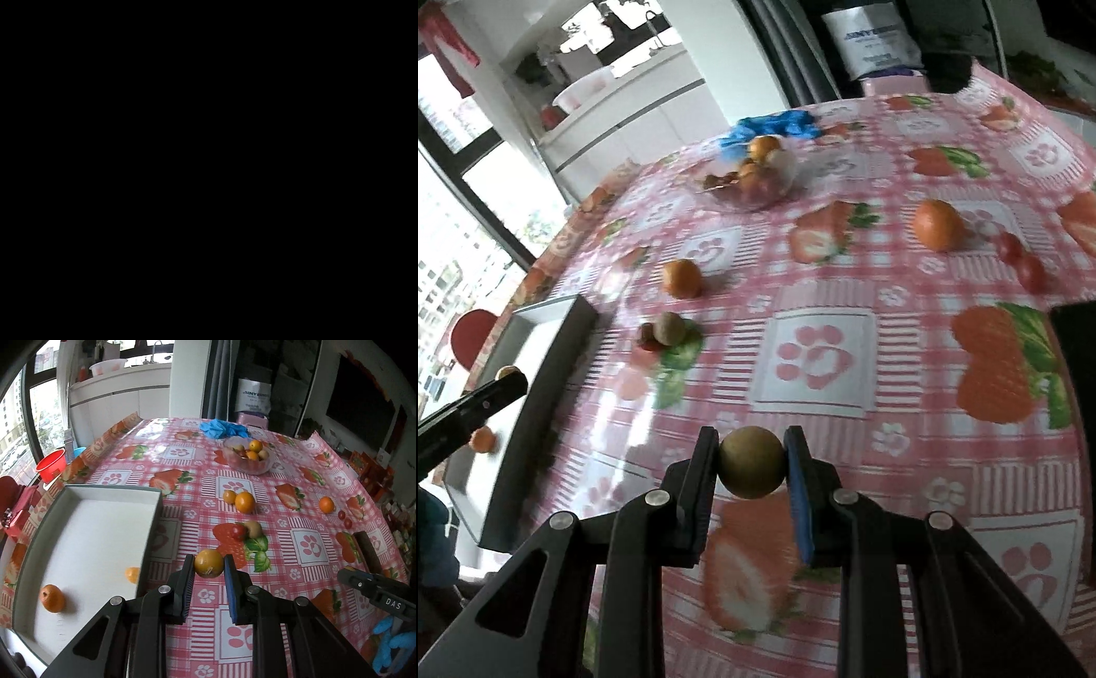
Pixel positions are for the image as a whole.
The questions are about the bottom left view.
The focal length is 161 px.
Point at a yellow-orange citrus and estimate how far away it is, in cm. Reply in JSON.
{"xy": [209, 563], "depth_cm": 10.7}
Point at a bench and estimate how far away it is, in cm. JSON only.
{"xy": [306, 545], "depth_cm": 22.9}
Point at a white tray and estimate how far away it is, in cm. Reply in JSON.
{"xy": [99, 538], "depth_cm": 19.3}
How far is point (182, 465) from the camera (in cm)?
32.9
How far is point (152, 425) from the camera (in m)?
0.485
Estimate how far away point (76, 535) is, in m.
0.186
